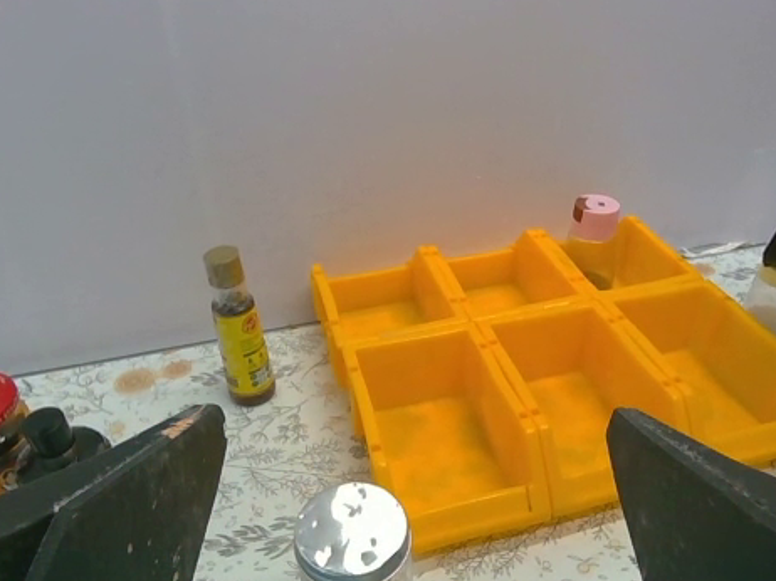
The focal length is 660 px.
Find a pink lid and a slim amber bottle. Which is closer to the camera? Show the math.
Pink lid: at (597, 212), depth ≈ 67.9 cm
Slim amber bottle: at (251, 378), depth ≈ 59.5 cm
Comparison: 59.5 < 67.9
Closer: slim amber bottle
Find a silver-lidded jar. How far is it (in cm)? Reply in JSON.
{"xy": [351, 538], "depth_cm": 32.2}
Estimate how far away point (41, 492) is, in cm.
9.4
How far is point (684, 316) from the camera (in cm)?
64.0
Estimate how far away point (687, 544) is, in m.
0.107
